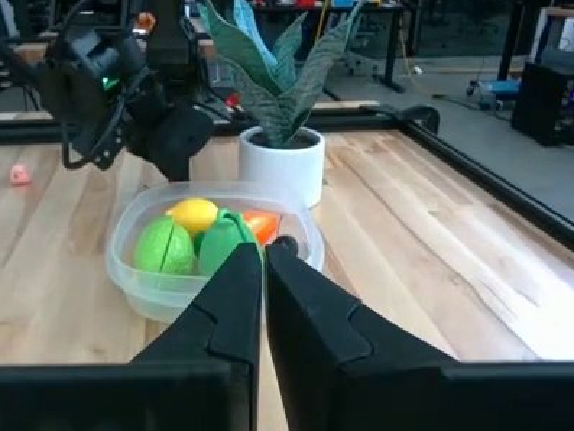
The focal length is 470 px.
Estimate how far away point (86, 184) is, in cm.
58.9
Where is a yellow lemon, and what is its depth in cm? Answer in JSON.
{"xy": [193, 213], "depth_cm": 43.3}
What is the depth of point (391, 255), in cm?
44.4
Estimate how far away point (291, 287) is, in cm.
8.3
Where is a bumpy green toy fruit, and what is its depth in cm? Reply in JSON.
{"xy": [164, 250], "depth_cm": 35.9}
